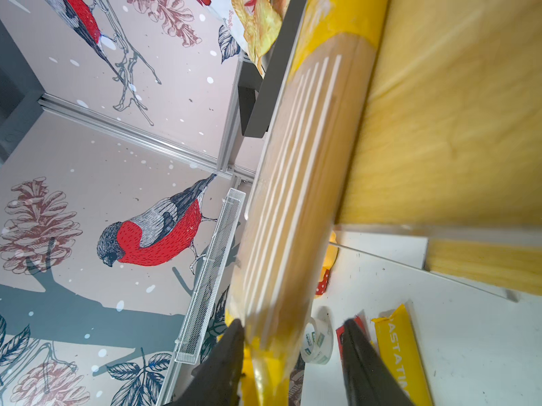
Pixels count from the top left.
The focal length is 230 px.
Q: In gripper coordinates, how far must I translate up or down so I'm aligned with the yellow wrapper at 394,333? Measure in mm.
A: down: 297
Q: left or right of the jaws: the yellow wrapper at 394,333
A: right
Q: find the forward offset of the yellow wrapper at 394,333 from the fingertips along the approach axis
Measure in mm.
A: 200
